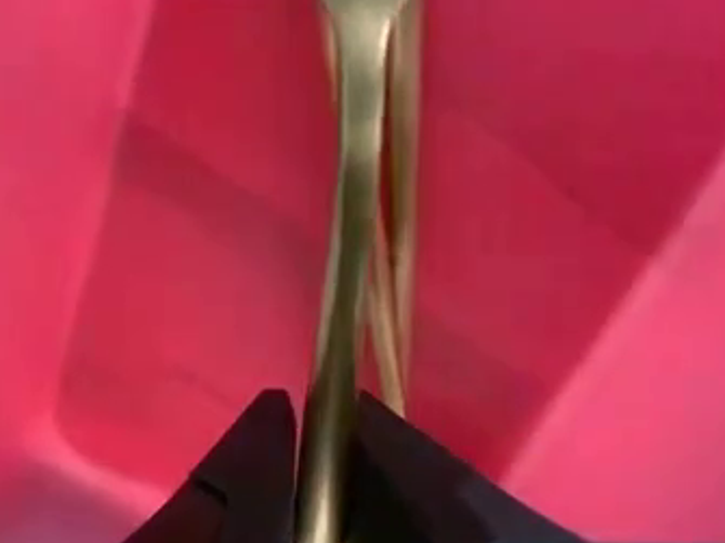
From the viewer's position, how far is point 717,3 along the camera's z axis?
0.427 ft

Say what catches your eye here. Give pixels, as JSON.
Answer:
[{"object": "gold spoon", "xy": [358, 104]}]

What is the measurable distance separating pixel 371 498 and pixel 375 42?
5.7 centimetres

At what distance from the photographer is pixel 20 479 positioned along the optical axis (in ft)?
0.56

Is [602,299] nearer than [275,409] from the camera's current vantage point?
No

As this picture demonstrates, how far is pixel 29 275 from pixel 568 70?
4.63 inches

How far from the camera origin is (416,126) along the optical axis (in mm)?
137

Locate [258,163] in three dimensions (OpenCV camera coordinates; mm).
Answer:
(-21, -22, 140)

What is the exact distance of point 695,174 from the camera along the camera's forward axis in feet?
0.47

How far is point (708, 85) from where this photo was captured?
13.6 cm

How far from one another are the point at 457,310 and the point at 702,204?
1.94 inches

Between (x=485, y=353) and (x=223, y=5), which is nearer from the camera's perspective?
(x=223, y=5)

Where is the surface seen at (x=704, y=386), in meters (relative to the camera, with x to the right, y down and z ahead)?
(0.072, 0.025, 0.162)

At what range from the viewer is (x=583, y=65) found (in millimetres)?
134

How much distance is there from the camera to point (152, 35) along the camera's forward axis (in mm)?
129

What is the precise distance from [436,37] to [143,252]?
72mm

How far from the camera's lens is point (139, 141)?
137 millimetres

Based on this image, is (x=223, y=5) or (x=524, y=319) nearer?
(x=223, y=5)
